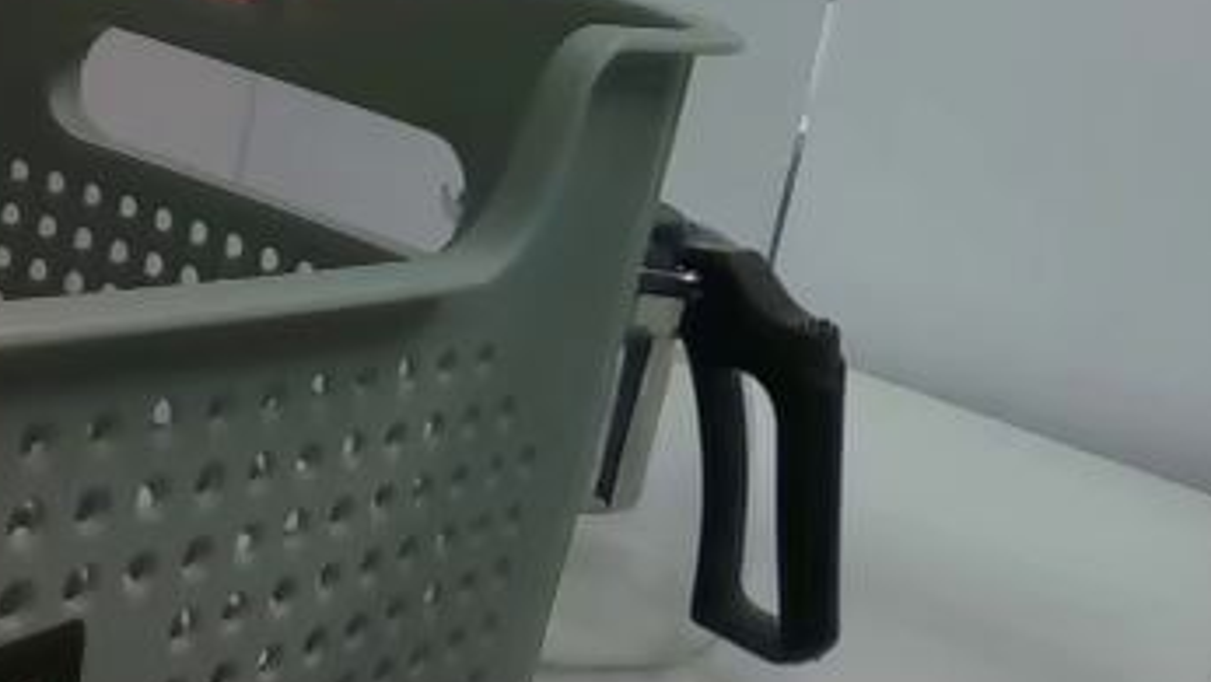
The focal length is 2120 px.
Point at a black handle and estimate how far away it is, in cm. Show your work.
Position in the image: (743, 330)
Edge pixels: (759, 254), (774, 663)
Apparent span = sqrt((774 - 759)**2 + (663 - 254)**2) = 409 px
Real span ~ 10.9 cm
Distance = focal length * real span / apparent span = 2120 * 10.9 / 409 = 56.5 cm
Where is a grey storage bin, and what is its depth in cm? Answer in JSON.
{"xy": [106, 596], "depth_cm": 27.1}
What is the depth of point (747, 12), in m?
0.91
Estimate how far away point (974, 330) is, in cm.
96.7
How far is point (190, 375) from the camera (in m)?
0.27
